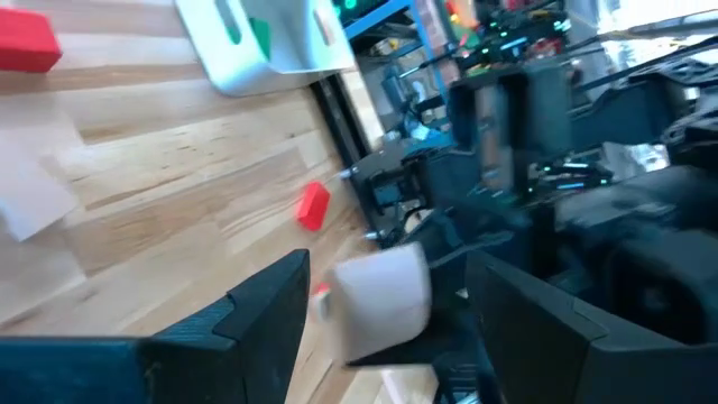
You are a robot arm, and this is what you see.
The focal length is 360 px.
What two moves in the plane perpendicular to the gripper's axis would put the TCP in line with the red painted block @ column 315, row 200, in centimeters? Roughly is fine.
left 7 cm, then down 10 cm

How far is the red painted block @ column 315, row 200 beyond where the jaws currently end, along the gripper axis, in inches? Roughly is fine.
about 14 in

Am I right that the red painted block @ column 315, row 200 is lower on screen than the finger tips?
no

